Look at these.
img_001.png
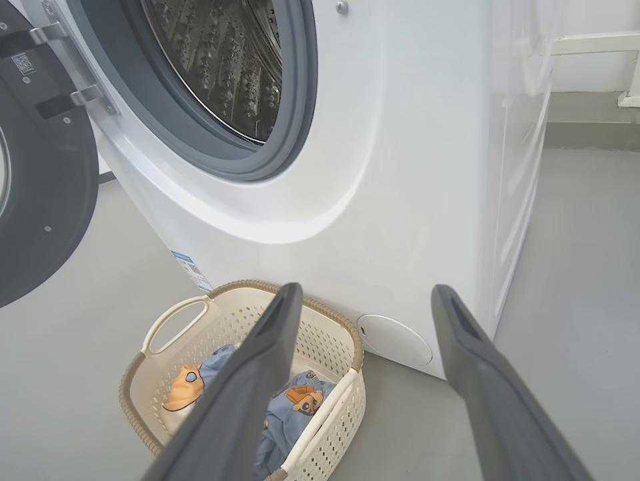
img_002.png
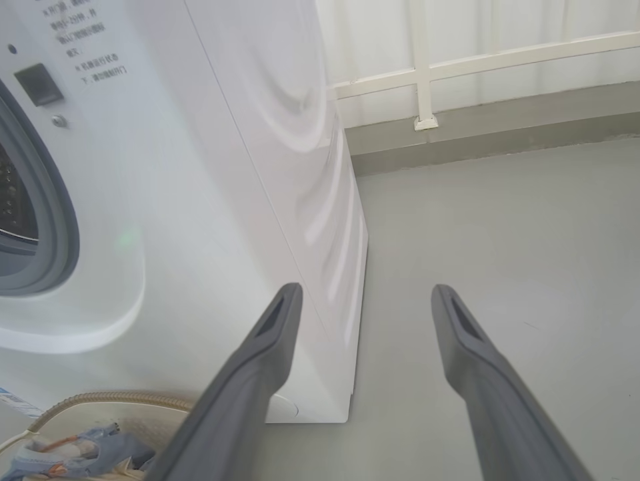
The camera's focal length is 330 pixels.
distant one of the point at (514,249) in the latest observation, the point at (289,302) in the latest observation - the point at (514,249) in the latest observation
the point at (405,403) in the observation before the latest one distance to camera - 43.2 cm
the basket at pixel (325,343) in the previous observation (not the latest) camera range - 47.6 cm
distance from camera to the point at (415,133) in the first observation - 23.2 cm
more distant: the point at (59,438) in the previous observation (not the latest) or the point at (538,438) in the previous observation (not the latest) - the point at (59,438) in the previous observation (not the latest)
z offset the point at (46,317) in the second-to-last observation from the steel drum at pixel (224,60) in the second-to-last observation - 22.3 cm
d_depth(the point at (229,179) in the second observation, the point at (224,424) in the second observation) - 17.3 cm
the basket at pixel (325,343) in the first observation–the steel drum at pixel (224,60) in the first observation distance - 55.0 cm
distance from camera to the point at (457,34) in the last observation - 95.7 cm
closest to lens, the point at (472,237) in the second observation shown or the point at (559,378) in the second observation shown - the point at (559,378) in the second observation shown
